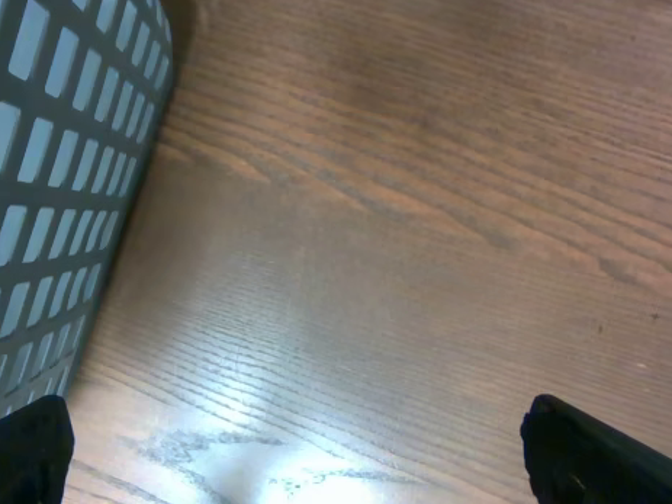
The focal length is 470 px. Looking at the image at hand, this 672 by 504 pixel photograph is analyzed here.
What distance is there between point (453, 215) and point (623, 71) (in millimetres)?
154

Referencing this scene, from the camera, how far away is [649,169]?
1.151 ft

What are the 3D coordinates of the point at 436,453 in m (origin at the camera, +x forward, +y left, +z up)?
(0.354, -0.073, -0.149)

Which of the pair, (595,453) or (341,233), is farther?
(341,233)

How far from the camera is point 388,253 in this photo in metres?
0.349

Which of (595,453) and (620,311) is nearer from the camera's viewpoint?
(595,453)

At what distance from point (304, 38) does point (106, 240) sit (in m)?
0.201

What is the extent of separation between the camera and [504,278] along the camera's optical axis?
35.1 centimetres

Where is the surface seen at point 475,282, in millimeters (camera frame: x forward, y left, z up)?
(351, -100, -22)

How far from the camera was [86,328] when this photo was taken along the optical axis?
0.324 meters

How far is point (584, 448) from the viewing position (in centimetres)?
7.6

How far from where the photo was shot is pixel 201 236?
1.139 feet

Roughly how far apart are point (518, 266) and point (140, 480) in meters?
0.329

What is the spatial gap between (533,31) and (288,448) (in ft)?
1.153

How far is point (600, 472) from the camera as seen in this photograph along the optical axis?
72 millimetres

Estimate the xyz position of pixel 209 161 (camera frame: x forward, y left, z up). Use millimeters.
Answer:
(346, 95, 67)

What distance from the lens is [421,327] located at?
351 millimetres

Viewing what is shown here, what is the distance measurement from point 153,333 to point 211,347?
46 millimetres

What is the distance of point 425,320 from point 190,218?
190 mm

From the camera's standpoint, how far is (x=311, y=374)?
1.151 feet

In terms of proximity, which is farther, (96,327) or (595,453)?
(96,327)
